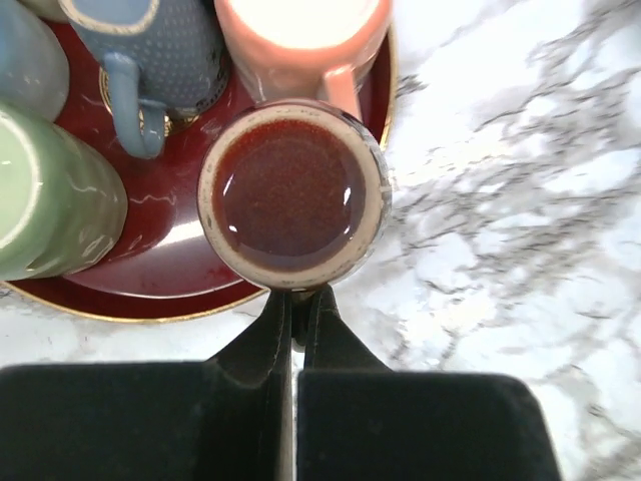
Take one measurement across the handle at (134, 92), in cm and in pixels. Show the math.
Actual size ≈ 5.3 cm
Edge pixels: (128, 57), (146, 157)
Size in pixels = √((146 - 128)² + (157 - 57)²) = 102 px
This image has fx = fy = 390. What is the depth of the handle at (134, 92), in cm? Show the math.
Distance from the camera = focal length × actual size / size in pixels = 390 × 5.3 / 102 = 20.3 cm
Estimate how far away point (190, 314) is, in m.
0.236
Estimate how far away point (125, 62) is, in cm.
17.7
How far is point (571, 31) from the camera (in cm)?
26.8
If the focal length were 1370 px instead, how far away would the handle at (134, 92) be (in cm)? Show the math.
Distance from the camera = focal length × actual size / size in pixels = 1370 × 5.3 / 102 = 71.2 cm
